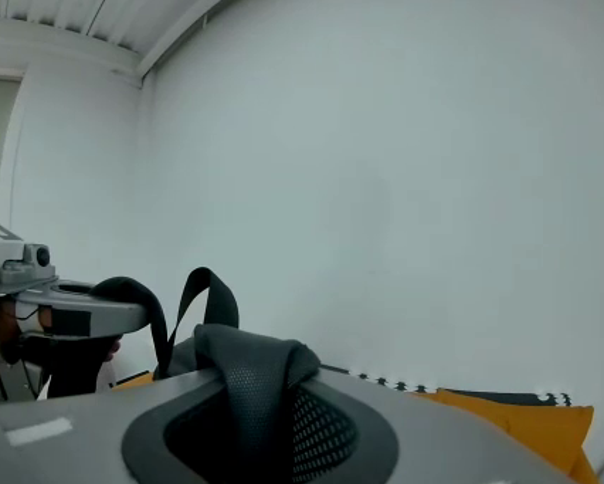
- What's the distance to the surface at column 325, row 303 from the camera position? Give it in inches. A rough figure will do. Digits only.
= 31
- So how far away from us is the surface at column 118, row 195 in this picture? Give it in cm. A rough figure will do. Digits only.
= 132
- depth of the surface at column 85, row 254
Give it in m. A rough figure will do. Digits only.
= 1.08
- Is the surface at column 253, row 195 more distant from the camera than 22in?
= Yes
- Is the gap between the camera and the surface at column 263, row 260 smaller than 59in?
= Yes
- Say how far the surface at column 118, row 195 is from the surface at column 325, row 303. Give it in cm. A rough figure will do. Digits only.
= 173
